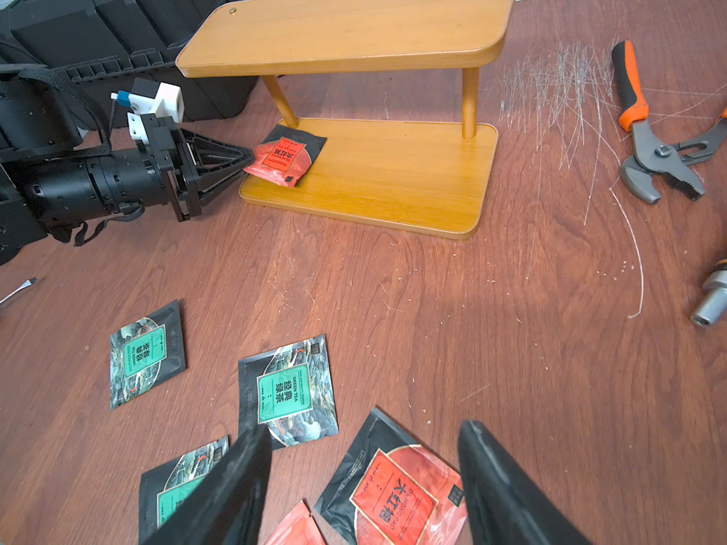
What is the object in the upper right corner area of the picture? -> Pliers with orange and black handles
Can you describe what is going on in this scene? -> A black robot arm is holding a packet at a small two-level wooden shelf that stands on a wood-grain surface. More flat packets with colored labels lie in the foreground, between and around the dark fingers of the camera's own gripper. Some hand tools are off to the right.
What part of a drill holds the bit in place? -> The chuck
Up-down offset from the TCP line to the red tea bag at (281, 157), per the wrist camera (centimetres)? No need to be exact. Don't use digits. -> up: three centimetres
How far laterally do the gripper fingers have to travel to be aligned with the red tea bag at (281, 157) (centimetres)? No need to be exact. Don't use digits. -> left: eleven centimetres
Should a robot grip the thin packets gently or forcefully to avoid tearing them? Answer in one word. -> Gently
